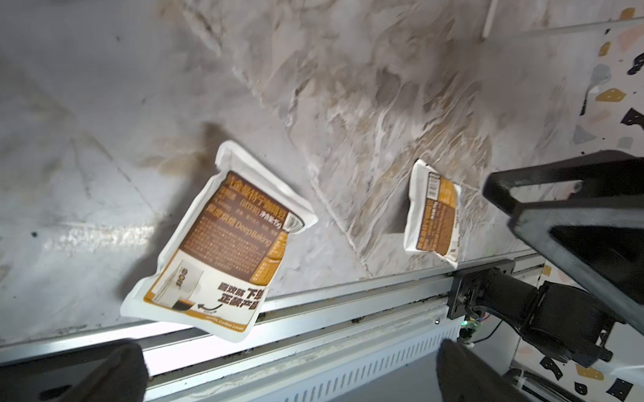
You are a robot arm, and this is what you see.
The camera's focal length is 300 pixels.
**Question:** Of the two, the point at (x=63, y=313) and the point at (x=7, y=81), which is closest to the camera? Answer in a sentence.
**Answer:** The nearer one is the point at (x=7, y=81).

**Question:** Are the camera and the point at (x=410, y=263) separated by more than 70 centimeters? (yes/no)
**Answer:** No

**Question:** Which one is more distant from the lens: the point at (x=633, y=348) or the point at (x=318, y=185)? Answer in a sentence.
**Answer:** The more distant is the point at (x=633, y=348).

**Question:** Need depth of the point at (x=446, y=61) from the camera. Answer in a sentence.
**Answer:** The point at (x=446, y=61) sits about 32.5 centimeters away.

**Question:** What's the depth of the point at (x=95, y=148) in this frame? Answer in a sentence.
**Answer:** I'd say 15.0 centimeters.

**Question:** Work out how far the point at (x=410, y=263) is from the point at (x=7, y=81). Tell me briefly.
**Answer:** Around 37.9 centimeters, point to point.

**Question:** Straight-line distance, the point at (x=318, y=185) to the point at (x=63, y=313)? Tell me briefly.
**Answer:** ~18.6 centimeters

